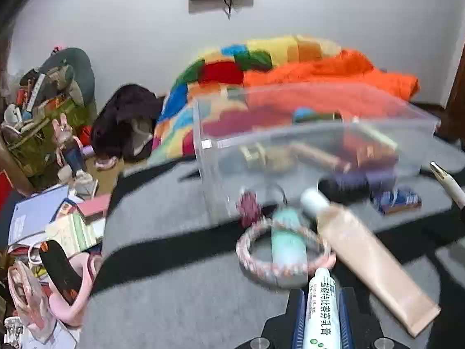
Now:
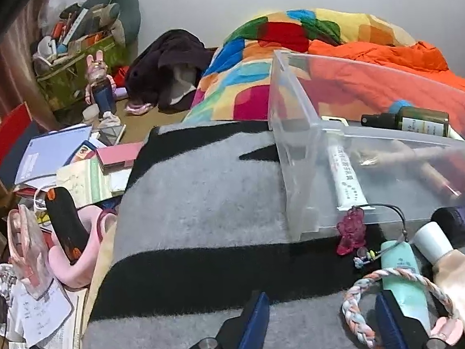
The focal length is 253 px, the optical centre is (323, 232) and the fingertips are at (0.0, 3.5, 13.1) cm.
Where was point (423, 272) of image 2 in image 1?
[308, 226]
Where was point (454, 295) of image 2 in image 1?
[332, 237]
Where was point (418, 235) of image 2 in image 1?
[301, 201]
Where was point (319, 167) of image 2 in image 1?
[219, 172]
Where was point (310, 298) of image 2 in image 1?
[223, 254]
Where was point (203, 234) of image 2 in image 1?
[156, 231]
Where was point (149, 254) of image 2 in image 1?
[123, 249]
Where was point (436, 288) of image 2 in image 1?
[308, 232]
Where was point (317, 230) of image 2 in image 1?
[229, 215]
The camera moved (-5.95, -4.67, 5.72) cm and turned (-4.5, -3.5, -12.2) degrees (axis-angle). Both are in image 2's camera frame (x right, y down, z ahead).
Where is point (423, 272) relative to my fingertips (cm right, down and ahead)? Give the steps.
In image 1: (308, 226)
Lens distortion: too large to triangulate
Estimated depth ≈ 15.4 cm
Right of the camera ≈ 6.5 cm
Down from the camera ≈ 2.6 cm
From the fingertips = (right, down, depth) − fingertips = (6.5, 2.6, 15.4) − (0.0, 3.5, 13.1) = (6.5, -0.9, 2.3) cm
Between the fingers? no
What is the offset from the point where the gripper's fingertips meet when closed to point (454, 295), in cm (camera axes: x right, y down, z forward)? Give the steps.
In image 1: (332, 237)
Lens distortion: too large to triangulate
Estimated depth ≈ 13.5 cm
Right of the camera ≈ 7.9 cm
Down from the camera ≈ 3.8 cm
From the fingertips = (right, down, depth) − fingertips = (7.9, 3.8, 13.5) − (0.0, 3.5, 13.1) = (7.9, 0.3, 0.4) cm
Between the fingers? no
